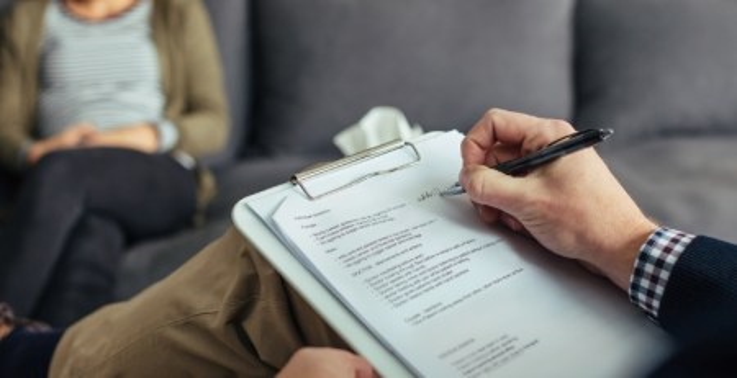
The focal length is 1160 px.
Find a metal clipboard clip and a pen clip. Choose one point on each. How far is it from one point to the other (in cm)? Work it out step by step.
Metal clipboard clip: pixel (356, 162), depth ≈ 94.4 cm
Pen clip: pixel (585, 136), depth ≈ 86.1 cm
Gap in the image plane ≈ 17.2 cm
Depth gap = 94.4 - 86.1 = 8.3 cm
Distance = sqrt(gap in the image plane^2 + depth gap^2) = sqrt(17.2^2 + 8.3^2) = 19.1 cm
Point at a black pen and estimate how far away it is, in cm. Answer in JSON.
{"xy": [544, 154], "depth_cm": 87.4}
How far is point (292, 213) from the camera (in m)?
0.88
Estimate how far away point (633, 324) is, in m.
0.83
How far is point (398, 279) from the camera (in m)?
0.84
